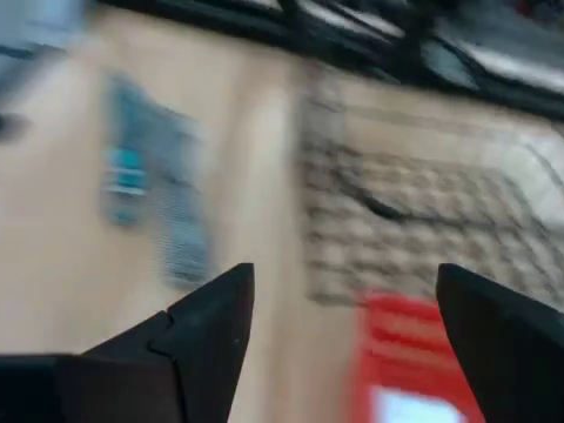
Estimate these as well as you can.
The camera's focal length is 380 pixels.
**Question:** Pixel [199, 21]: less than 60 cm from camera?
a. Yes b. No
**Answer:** a

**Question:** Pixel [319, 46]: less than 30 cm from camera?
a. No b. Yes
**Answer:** a

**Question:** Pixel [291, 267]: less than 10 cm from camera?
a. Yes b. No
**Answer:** b

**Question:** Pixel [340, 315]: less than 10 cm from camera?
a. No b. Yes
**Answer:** a

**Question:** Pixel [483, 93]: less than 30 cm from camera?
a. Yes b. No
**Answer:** b

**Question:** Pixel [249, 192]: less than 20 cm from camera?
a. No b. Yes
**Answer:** a

